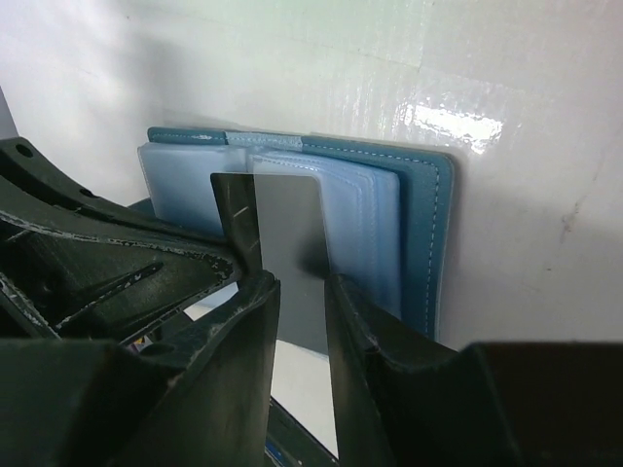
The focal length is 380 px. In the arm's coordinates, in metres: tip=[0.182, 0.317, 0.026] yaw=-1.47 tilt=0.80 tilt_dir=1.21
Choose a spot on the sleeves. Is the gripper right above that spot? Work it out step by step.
Sleeves: pixel (365, 233)
Spot straight below the gripper: (314, 270)
Error right in the picture ≈ 0.021 m
Error up in the picture ≈ 0.025 m
Picture right, in the arm's axes = (cos(yaw), sin(yaw)) = (cos(-1.47), sin(-1.47)) = (0.101, -0.995)
Picture up, in the arm's axes = (-sin(yaw), cos(yaw)) = (0.995, 0.101)
Move = error right · picture right + error up · picture up = 0.021 · (0.101, -0.995) + 0.025 · (0.995, 0.101) = (0.027, -0.018) m
Target = tip + move = (0.182, 0.317) + (0.027, -0.018) = (0.209, 0.299) m
Length of the move = √(0.027² + (-0.018)²) = 0.032 m
Lined up (within 0.02 m)? 0.032 ≥ 0.02, so no
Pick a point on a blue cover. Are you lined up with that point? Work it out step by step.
Blue cover: pixel (428, 233)
Spot straight below the gripper: (314, 270)
Error right in the picture ≈ 0.041 m
Error up in the picture ≈ 0.031 m
Picture right, in the arm's axes = (cos(yaw), sin(yaw)) = (cos(-1.47), sin(-1.47)) = (0.101, -0.995)
Picture up, in the arm's axes = (-sin(yaw), cos(yaw)) = (0.995, 0.101)
Move = error right · picture right + error up · picture up = 0.041 · (0.101, -0.995) + 0.031 · (0.995, 0.101) = (0.035, -0.038) m
Target = tip + move = (0.182, 0.317) + (0.035, -0.038) = (0.217, 0.279) m
Length of the move = √(0.035² + (-0.038)²) = 0.052 m
Lined up (within 0.02 m)? 0.052 ≥ 0.02, so no
